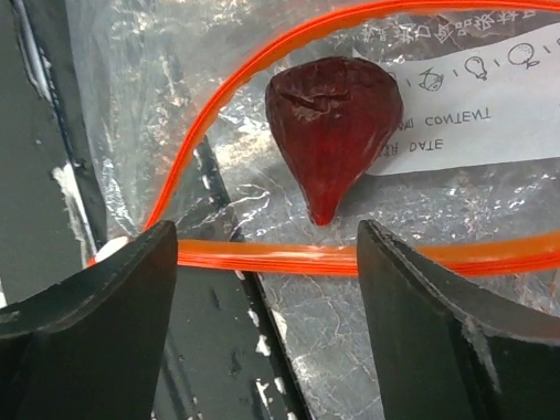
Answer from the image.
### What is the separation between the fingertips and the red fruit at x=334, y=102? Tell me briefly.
Distance from the claw tips to the red fruit at x=334, y=102 is estimated at 51mm.

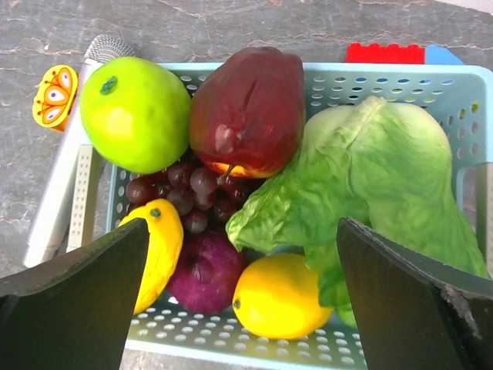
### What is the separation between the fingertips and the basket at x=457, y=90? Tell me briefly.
Distance from the claw tips to the basket at x=457, y=90 is estimated at 194mm.

